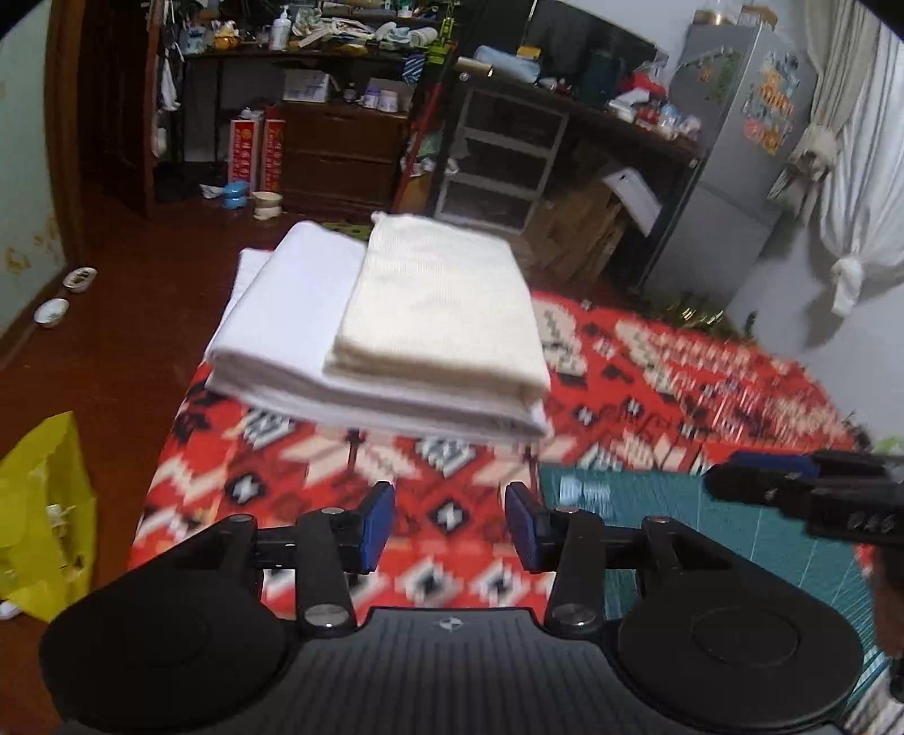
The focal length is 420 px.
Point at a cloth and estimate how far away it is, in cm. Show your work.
Pixel: (438, 312)
Endpoints: (353, 290), (536, 323)
Apparent size = √((536 - 353)² + (323 - 290)²) = 186 px
Real size ≈ 13.7 cm
Distance from the camera = focal length · real size / apparent size = 420 · 13.7 / 186 = 30.9 cm
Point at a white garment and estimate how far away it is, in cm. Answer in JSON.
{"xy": [271, 343], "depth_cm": 26.2}
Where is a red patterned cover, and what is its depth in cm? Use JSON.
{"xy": [642, 394], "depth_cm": 41.3}
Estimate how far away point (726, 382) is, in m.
0.488
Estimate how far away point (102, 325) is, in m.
0.916
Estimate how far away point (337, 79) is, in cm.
129.1
